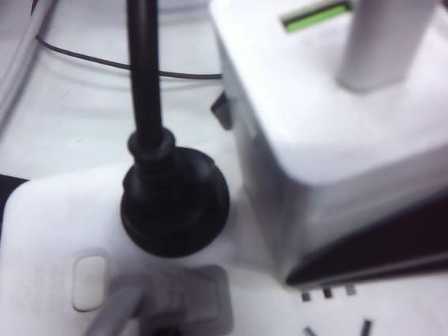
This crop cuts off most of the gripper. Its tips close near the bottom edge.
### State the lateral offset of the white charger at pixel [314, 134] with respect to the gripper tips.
right: 2.5 centimeters

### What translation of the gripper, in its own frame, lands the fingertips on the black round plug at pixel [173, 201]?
right: 0.1 centimeters, up: 2.7 centimeters, forward: 2.2 centimeters

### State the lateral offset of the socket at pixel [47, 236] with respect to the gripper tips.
left: 4.8 centimeters

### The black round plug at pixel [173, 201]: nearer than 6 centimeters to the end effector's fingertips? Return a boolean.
true

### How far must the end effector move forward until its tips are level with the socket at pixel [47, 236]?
approx. 4.0 centimeters

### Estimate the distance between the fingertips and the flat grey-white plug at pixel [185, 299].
approx. 1.0 centimeters

